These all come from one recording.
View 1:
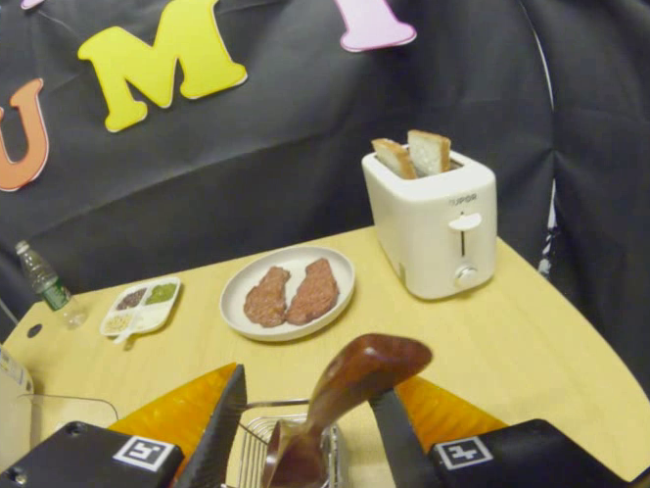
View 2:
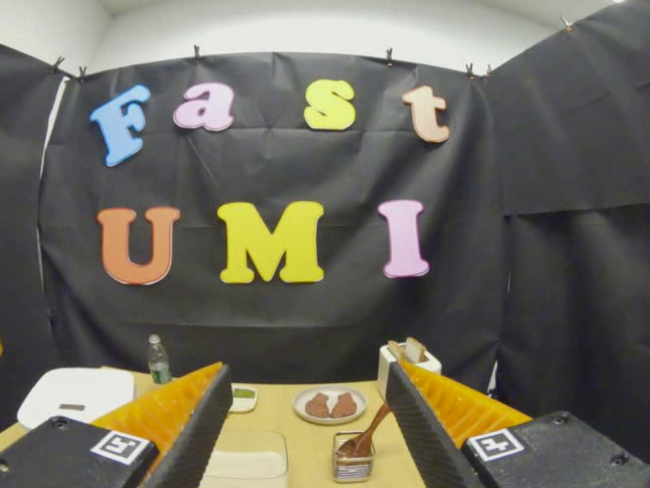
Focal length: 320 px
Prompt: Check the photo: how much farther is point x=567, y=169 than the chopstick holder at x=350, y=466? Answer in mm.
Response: ~382 mm.

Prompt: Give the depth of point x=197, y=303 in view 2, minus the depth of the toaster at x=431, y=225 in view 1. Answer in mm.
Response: 687 mm.

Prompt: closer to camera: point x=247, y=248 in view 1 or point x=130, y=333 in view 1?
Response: Point x=130, y=333 in view 1.

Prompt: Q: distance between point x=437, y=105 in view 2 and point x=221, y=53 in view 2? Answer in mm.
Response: ~1020 mm.

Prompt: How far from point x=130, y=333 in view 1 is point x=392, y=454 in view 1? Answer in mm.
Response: ~489 mm.

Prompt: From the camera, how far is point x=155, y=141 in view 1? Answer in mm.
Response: ~584 mm.

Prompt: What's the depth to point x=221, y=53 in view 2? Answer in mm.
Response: ~1146 mm.

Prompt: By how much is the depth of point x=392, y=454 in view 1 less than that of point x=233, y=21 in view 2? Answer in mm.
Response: 1183 mm.

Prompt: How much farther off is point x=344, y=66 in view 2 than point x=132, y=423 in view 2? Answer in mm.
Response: ~1101 mm.

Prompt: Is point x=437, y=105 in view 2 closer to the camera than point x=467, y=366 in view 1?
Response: No.

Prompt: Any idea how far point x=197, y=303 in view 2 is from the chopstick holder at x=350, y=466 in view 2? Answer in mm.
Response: ~776 mm.

